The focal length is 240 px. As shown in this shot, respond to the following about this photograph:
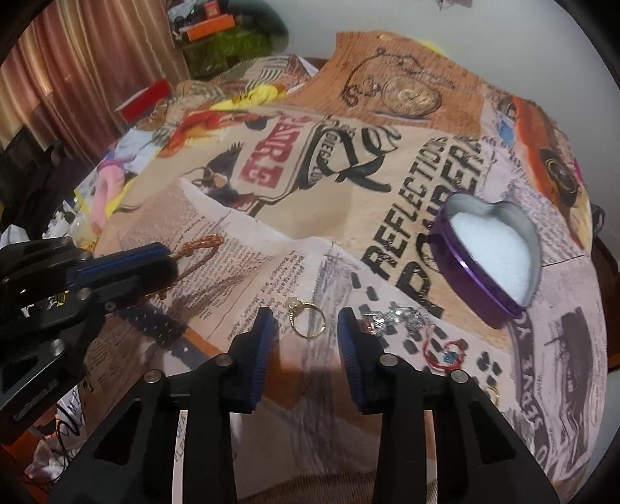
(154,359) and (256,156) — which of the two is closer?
(154,359)

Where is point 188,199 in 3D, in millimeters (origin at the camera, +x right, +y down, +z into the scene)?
(-104, -53, 200)

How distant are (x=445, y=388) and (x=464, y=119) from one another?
463 millimetres

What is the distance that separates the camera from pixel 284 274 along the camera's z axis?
14.5 centimetres

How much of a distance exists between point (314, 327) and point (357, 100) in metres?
0.457

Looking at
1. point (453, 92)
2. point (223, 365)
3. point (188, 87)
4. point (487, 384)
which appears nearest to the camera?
point (223, 365)

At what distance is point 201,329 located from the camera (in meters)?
0.127

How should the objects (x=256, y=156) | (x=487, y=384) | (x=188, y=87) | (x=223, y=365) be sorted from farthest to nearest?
(x=188, y=87) → (x=256, y=156) → (x=487, y=384) → (x=223, y=365)

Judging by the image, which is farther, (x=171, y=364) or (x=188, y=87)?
(x=188, y=87)

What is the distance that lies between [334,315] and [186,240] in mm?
127

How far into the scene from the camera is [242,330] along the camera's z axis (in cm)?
12.6

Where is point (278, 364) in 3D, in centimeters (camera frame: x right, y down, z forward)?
(-1.3, 5.7, 11.8)

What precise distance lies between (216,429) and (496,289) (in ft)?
0.516

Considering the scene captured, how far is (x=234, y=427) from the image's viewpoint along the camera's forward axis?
0.094 meters

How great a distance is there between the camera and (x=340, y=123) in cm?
36.6

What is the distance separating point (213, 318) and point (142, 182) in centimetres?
23.0

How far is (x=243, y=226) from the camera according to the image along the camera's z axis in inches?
7.19

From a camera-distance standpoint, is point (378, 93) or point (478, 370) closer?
point (478, 370)

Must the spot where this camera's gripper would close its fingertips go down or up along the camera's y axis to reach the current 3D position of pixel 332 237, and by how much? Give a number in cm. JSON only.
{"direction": "up", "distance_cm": 4.9}

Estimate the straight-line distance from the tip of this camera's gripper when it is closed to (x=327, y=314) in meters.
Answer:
0.015

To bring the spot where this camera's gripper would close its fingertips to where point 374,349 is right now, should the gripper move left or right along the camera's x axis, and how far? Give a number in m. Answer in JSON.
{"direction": "right", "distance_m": 0.027}

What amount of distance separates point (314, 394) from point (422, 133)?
306 mm

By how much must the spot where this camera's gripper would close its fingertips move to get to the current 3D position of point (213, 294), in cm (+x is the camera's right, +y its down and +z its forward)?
(-6.0, -1.1, 2.2)

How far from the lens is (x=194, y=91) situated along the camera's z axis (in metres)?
0.686

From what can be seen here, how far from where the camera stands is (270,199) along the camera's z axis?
213 mm

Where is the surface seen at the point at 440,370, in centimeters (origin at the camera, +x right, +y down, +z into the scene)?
(8.4, 6.9, 11.6)

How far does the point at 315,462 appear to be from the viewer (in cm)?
8.3
